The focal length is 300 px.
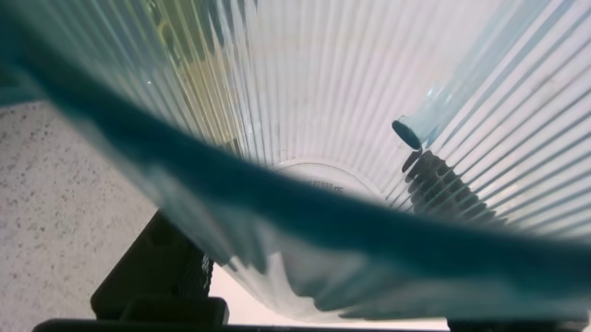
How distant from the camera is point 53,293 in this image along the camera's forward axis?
10.33 inches

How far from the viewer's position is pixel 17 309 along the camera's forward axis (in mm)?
228

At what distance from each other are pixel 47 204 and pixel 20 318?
0.357 ft

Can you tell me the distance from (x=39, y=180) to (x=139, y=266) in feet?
0.563

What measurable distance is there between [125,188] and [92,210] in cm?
4.0

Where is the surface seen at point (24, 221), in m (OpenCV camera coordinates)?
(-0.176, 0.034, 0.194)

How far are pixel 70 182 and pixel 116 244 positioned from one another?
146 millimetres

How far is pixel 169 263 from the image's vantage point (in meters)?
0.076

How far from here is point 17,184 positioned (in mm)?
176

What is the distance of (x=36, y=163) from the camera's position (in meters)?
0.182

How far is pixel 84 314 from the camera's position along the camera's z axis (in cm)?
33.6

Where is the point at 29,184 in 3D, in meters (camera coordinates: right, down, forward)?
(-0.164, 0.010, 0.184)

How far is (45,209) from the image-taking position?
207 mm

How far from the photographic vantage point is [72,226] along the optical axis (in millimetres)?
243

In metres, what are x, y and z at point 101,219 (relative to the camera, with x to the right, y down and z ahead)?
(-0.182, 0.048, 0.281)

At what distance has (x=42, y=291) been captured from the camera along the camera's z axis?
24.7cm
